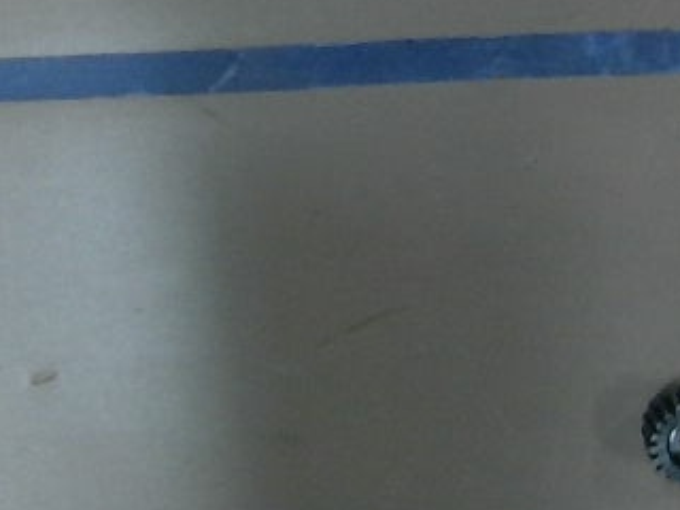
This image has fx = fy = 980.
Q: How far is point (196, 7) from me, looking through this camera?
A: 0.213m
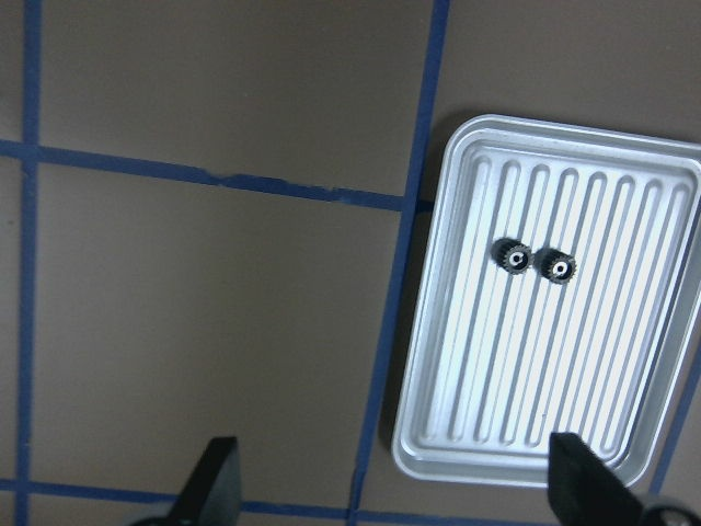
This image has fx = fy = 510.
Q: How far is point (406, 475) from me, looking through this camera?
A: 0.383m
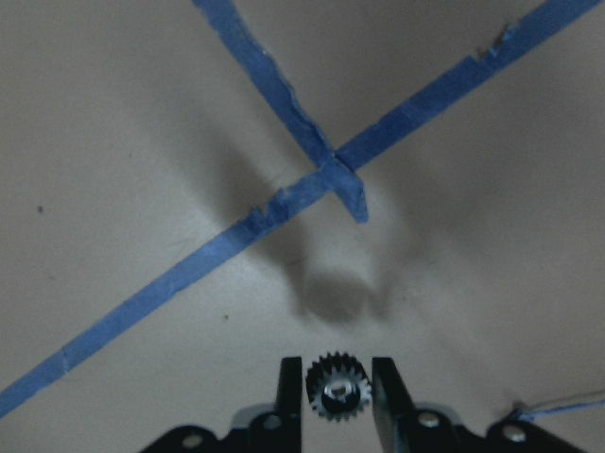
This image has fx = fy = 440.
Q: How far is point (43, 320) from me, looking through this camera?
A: 0.173m
